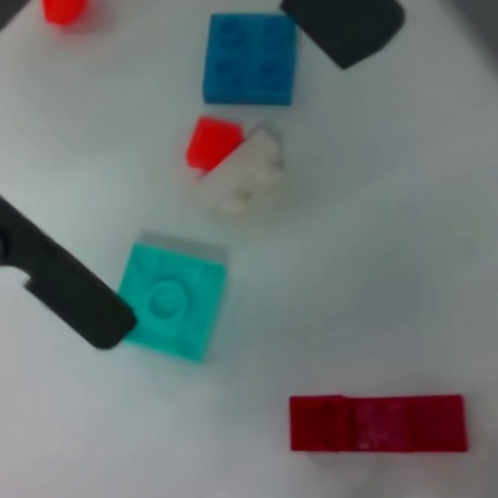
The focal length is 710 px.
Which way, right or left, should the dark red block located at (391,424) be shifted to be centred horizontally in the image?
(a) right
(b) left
b
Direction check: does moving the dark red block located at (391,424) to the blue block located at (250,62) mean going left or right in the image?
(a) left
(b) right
a
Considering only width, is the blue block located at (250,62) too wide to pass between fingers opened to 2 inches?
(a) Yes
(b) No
b
